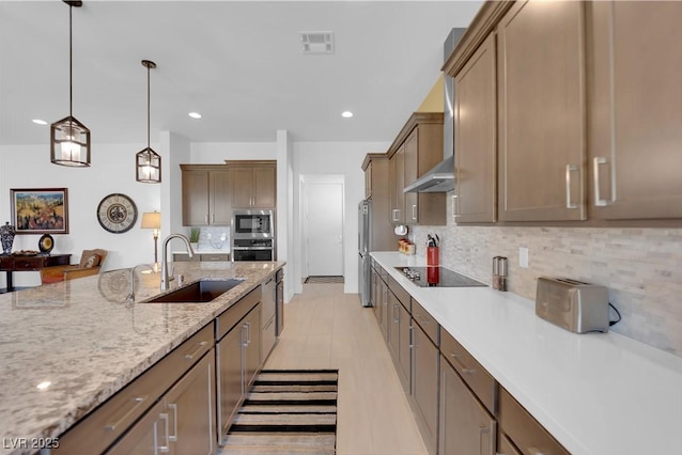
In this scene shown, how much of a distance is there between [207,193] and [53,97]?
2.25 m

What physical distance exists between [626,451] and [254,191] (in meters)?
5.09

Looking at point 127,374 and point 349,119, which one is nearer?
point 127,374

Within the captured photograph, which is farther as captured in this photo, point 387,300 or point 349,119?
point 349,119

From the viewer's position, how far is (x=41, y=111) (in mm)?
4140

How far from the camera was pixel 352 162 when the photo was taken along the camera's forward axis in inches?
218

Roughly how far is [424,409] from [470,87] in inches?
70.9

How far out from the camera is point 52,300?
1619 mm

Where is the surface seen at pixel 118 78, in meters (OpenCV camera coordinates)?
(-2.37, -1.59, 3.18)

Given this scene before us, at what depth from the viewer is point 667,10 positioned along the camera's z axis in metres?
0.65

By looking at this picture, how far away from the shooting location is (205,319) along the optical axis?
4.46 feet

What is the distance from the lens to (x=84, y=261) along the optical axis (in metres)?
5.47

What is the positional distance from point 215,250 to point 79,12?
3823mm

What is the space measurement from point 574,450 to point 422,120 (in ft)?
8.96

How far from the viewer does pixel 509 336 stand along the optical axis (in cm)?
111

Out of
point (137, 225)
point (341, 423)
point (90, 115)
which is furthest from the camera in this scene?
point (137, 225)

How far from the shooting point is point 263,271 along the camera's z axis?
2738mm

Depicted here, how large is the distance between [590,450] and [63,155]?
3.01 metres

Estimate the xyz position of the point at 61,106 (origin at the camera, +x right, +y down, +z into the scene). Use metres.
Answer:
(-3.70, -1.61, 3.96)

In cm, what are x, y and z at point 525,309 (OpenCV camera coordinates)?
(91, 40, 147)

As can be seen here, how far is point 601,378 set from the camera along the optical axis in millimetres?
805

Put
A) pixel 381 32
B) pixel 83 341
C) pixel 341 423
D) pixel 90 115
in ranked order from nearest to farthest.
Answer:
pixel 83 341, pixel 341 423, pixel 381 32, pixel 90 115

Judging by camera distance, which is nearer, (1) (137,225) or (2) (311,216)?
(1) (137,225)
